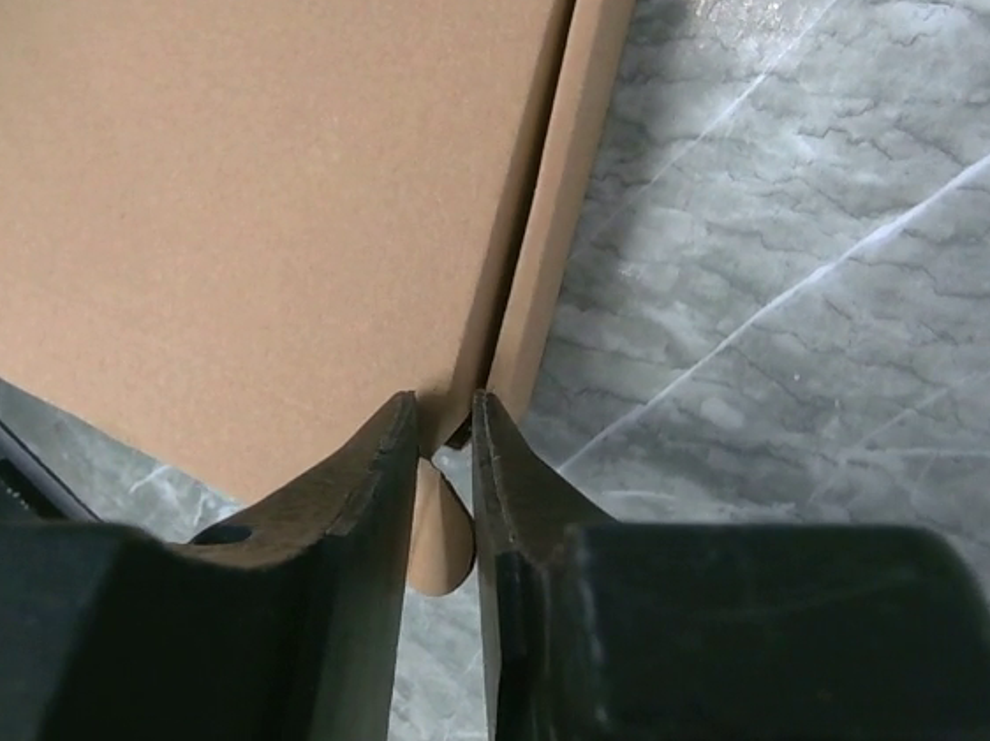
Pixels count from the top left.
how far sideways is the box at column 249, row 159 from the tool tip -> left: 1.9 inches
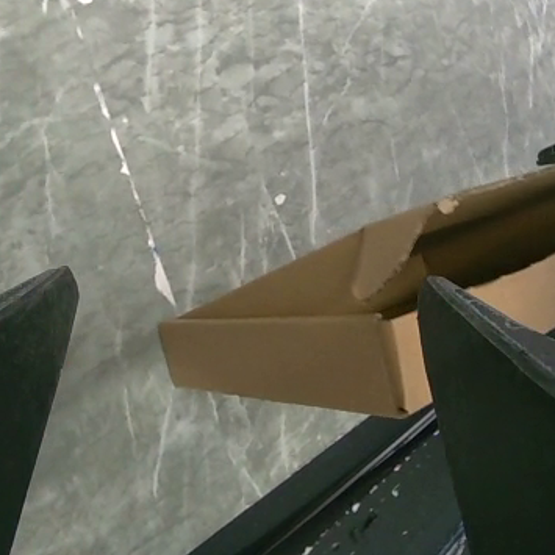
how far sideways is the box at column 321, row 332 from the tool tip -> right: 0.9 inches
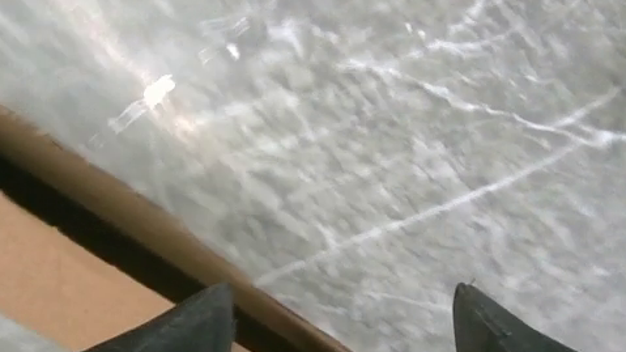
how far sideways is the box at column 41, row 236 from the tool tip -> left: 3.6 inches
